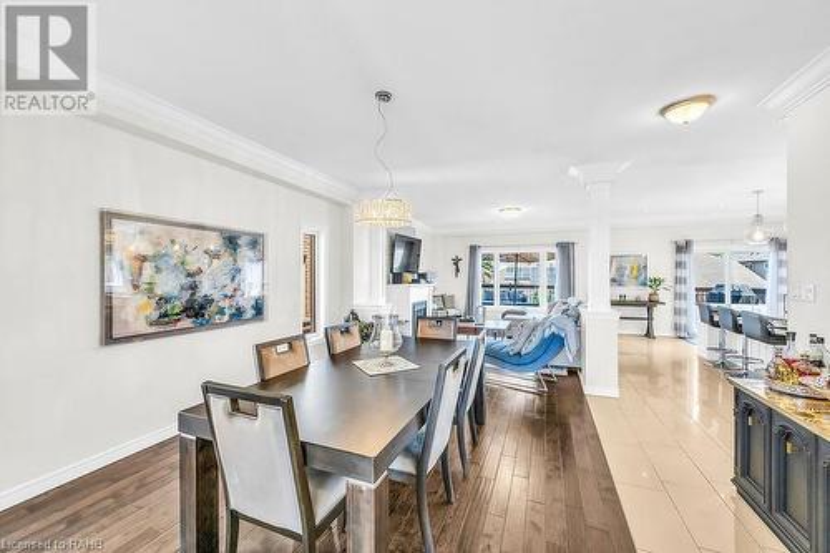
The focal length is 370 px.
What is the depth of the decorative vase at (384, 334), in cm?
247.9
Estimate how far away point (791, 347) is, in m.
2.088
